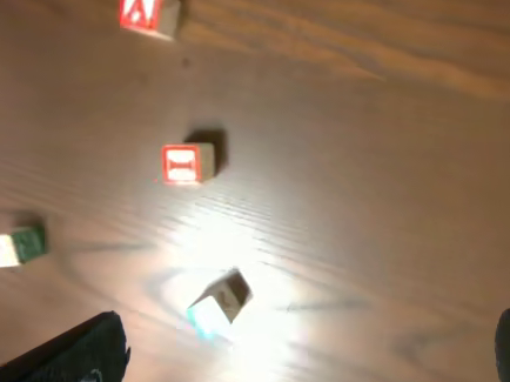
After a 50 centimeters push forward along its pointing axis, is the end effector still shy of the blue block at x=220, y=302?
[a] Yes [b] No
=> b
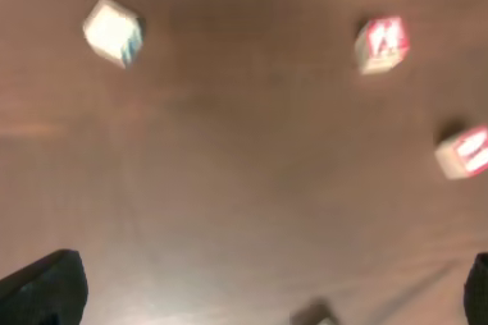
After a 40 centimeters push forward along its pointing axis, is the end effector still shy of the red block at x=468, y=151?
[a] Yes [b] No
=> b
